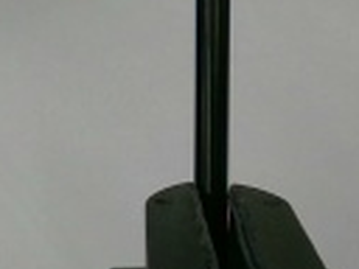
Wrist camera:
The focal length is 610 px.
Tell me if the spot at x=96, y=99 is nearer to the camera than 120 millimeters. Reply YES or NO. NO.
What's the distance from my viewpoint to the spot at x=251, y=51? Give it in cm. 23.8 centimeters.
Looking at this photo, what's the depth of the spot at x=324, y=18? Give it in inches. 9.7 inches.
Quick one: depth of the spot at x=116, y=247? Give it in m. 0.191 meters.
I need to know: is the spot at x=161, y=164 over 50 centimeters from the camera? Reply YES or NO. NO.
